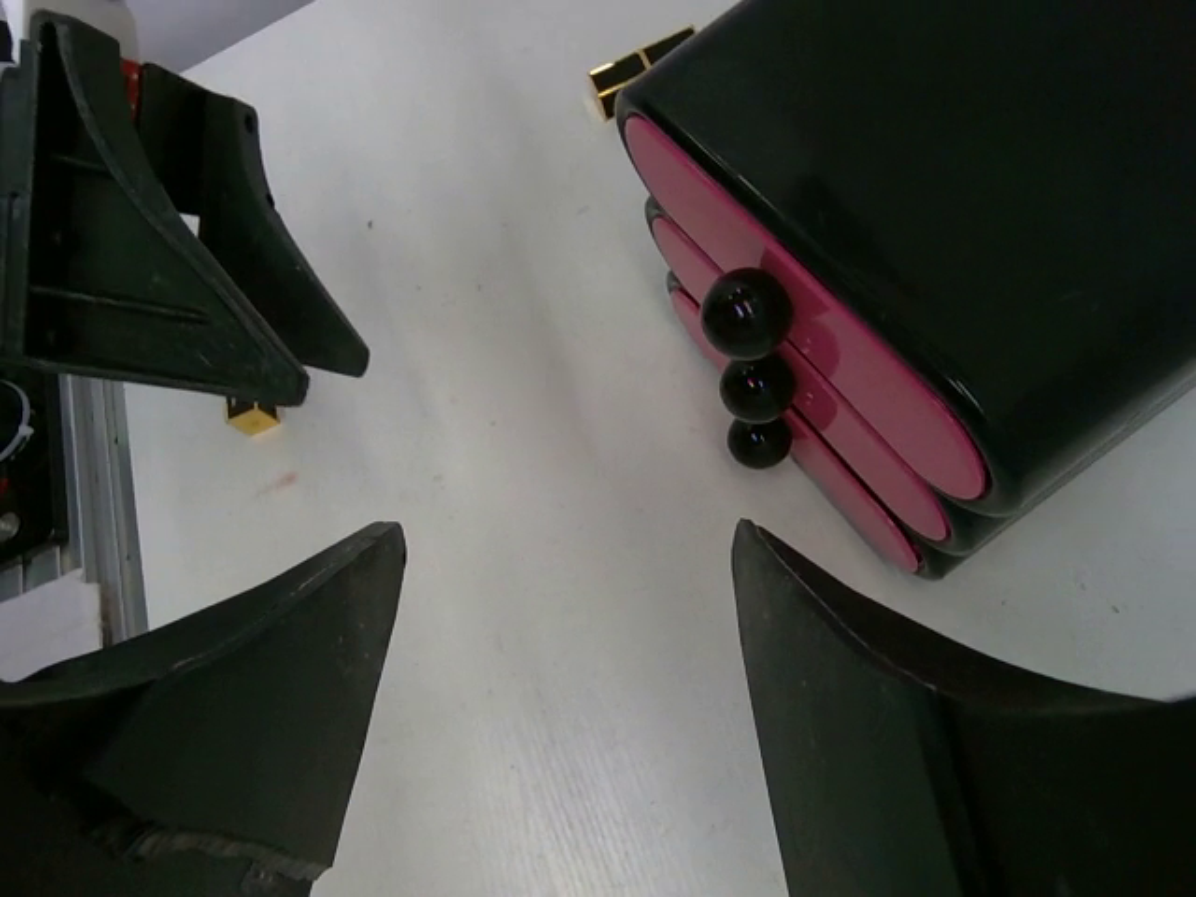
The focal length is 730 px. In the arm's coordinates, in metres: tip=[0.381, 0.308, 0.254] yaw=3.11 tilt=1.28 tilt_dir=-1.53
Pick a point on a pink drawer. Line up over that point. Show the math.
Pink drawer: pixel (911, 419)
Where the gripper would land: (692, 666)
Offset right in the image ≈ 0.084 m
Offset up in the image ≈ 0.053 m
Image right, in the arm's axes = (cos(yaw), sin(yaw)) = (cos(3.11), sin(3.11)) = (-1.000, 0.032)
Image up, in the arm's axes = (-sin(yaw), cos(yaw)) = (-0.032, -1.000)
Move = offset right × image right + offset up × image up = 0.084 × (-1.000, 0.032) + 0.053 × (-0.032, -1.000) = (-0.086, -0.050) m
New position = tip + move = (0.381, 0.308) + (-0.086, -0.050) = (0.295, 0.258) m
Distance to move = √((-0.086)² + (-0.050)²) = 0.099 m
Lined up to begin with (within 0.02 m)? 0.099 ≥ 0.02, so no
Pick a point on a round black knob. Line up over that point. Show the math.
Round black knob: pixel (744, 309)
Where the gripper would land: (692, 666)
Offset right in the image ≈ 0.038 m
Offset up in the image ≈ 0.094 m
Image right, in the arm's axes = (cos(yaw), sin(yaw)) = (cos(3.11), sin(3.11)) = (-1.000, 0.032)
Image up, in the arm's axes = (-sin(yaw), cos(yaw)) = (-0.032, -1.000)
Move = offset right × image right + offset up × image up = 0.038 × (-1.000, 0.032) + 0.094 × (-0.032, -1.000) = (-0.041, -0.093) m
New position = tip + move = (0.381, 0.308) + (-0.041, -0.093) = (0.340, 0.215) m
Distance to move = √((-0.041)² + (-0.093)²) = 0.102 m
Lined up to begin with (within 0.02 m)? 0.102 ≥ 0.02, so no
